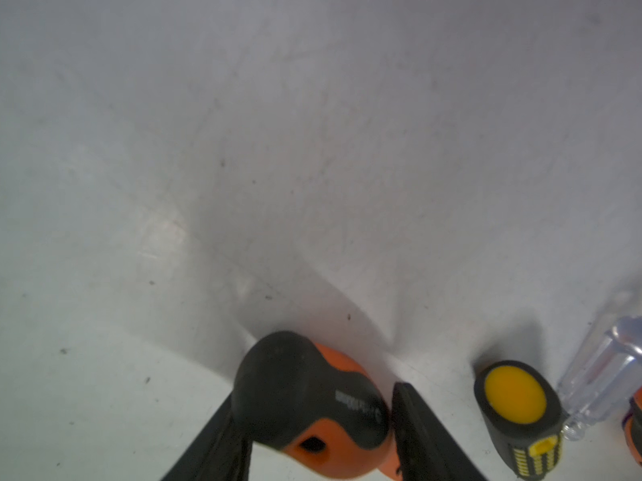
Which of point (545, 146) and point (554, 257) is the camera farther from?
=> point (554, 257)
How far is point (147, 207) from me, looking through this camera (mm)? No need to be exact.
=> 63mm
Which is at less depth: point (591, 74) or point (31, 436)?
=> point (591, 74)
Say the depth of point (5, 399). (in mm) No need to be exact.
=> 82mm
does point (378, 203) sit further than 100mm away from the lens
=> no
